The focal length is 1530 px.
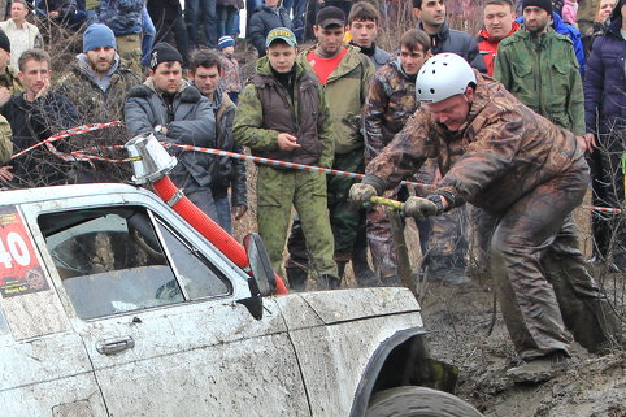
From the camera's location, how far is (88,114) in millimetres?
11137

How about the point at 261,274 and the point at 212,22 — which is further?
the point at 212,22

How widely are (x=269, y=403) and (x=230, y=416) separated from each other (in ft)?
0.76

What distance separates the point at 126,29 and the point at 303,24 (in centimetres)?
529

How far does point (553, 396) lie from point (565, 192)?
1.26 meters

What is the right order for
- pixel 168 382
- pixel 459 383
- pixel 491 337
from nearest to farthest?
pixel 168 382 < pixel 459 383 < pixel 491 337

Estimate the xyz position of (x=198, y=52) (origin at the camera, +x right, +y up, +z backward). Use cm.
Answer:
(-85, 116, -1143)

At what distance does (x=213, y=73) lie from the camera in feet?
37.1

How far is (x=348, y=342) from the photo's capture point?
23.0ft

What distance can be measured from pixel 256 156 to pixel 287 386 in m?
4.85

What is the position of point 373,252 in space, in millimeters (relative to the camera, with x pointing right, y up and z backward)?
(456, -338, -11756)

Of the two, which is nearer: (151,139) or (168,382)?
(168,382)

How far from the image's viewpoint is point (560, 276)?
929cm

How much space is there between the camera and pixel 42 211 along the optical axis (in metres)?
6.26

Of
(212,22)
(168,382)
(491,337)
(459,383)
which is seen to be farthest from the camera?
(212,22)

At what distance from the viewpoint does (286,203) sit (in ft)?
37.3

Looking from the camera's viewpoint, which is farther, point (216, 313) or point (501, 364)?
point (501, 364)

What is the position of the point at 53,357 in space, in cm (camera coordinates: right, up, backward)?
(-101, -58, -589)

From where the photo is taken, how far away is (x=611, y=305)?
31.1 ft

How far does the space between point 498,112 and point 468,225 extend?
3447mm

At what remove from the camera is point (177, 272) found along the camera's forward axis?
6605 mm

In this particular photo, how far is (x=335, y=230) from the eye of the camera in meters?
11.9

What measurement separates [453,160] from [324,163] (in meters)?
2.58
